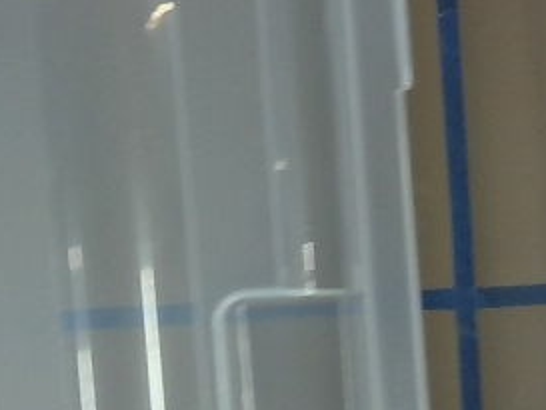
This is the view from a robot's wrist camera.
estimated depth of point (469,209) (mm) ... 445
point (333,401) ↔ point (469,209) distance (mm) ... 112
depth at point (429,373) (mm) ... 447
point (513,237) depth from viewpoint (mm) ... 447
